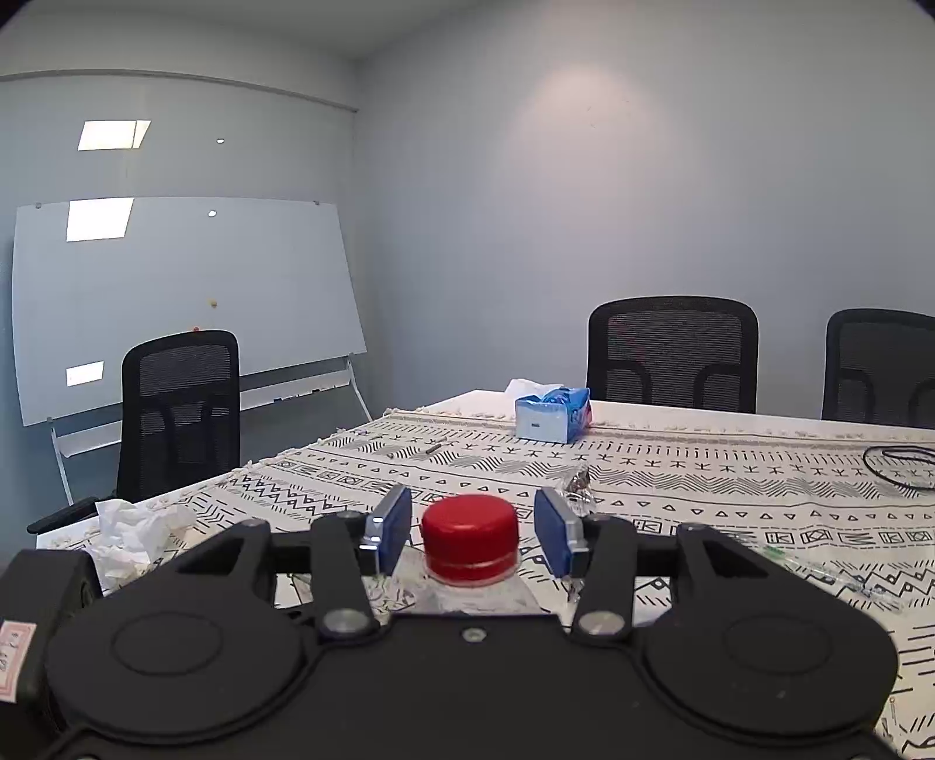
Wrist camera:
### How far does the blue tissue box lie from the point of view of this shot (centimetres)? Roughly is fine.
73

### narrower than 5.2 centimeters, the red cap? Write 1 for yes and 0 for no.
1

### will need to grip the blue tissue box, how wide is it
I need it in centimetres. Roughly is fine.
9

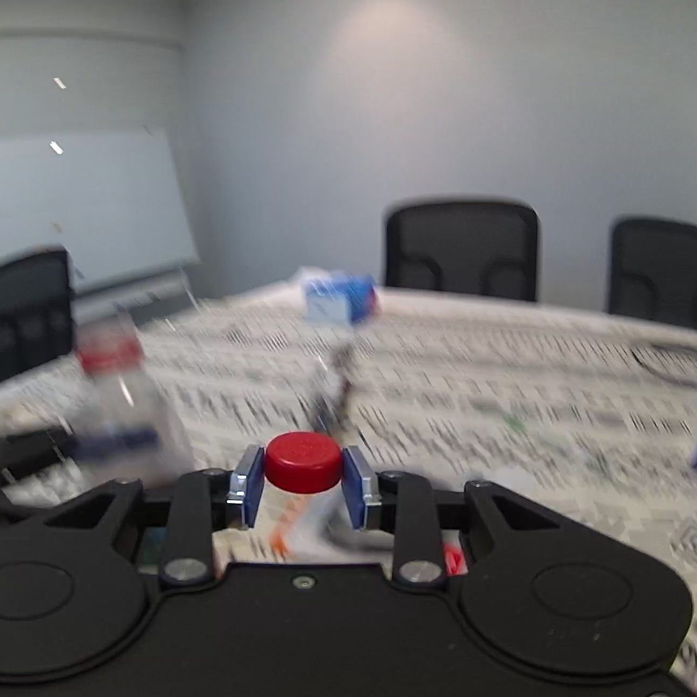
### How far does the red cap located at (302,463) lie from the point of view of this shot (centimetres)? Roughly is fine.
12

